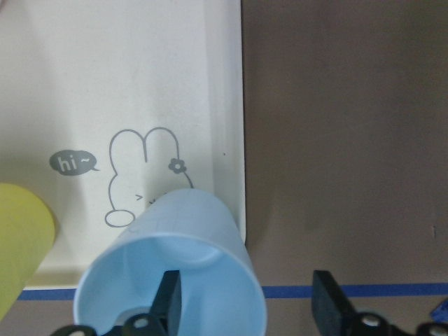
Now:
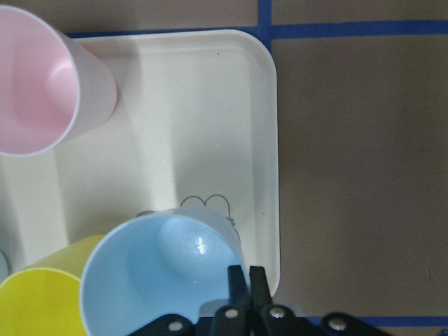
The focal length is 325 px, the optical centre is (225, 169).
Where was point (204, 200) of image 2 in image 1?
[143, 135]
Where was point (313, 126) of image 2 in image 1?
[292, 29]
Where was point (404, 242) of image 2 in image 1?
[405, 191]
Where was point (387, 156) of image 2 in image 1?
[390, 74]
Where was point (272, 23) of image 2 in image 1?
out of view
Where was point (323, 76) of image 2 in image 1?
out of view
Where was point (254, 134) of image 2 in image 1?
[209, 40]
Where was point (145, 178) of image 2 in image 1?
[59, 103]
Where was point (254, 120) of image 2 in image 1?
[209, 19]
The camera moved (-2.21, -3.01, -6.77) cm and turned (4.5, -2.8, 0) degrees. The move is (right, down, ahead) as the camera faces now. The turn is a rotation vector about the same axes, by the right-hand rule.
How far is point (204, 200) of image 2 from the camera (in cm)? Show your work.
Same point in image 1: (143, 135)
Lens distortion: small
With the camera's turn undone = (143, 135) rotated by (-4.5, 2.8, 0) degrees = (160, 161)
Shift in x = 160 - 204 = -44 px
Pixels from centre = 160 - 225 = -65 px
Depth = (focal length · move right - pixels from centre · move ahead) / shift = (325 · (-2.21) - (-65) · (-6.77)) / (-44) = (-718.25 - 440.05) / (-44) = -1158.3 / (-44) = 26.3 cm
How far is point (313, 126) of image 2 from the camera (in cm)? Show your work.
Same point in image 1: (292, 29)
Lens distortion: small
With the camera's turn undone = (292, 29) rotated by (-4.5, 2.8, 0) degrees = (306, 57)
Shift in y = 57 - 126 = -69 px
Pixels from centre = 57 - 169 = -112 px
Depth = (focal length · move down - pixels from centre · move ahead) / shift = (325 · (-3.01) - (-112) · (-6.77)) / (-69) = (-978.25 - 758.24) / (-69) = -1736.49 / (-69) = 25.2 cm
